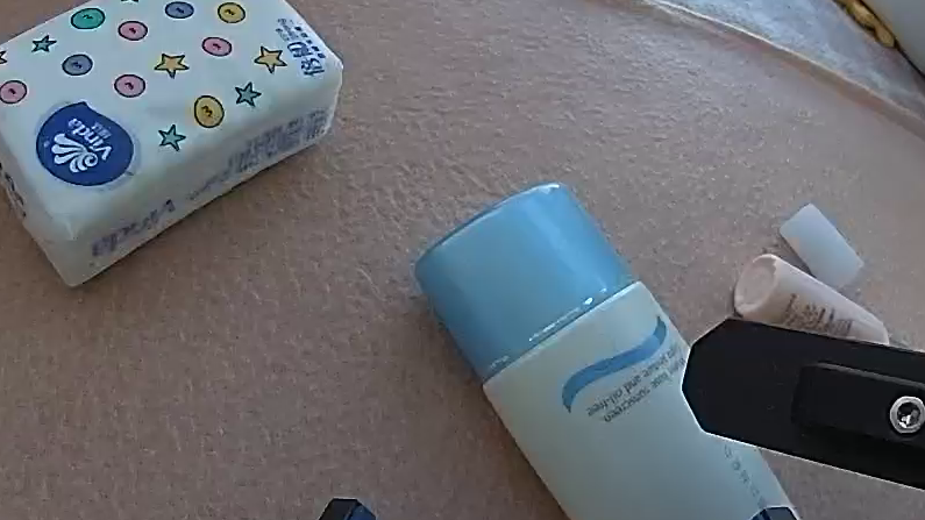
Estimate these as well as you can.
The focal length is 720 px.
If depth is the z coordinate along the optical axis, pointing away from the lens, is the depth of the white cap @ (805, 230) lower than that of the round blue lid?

no

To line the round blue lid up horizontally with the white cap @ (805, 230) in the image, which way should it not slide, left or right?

left

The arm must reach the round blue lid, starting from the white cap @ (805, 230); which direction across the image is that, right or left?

left

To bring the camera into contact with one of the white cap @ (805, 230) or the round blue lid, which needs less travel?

the round blue lid

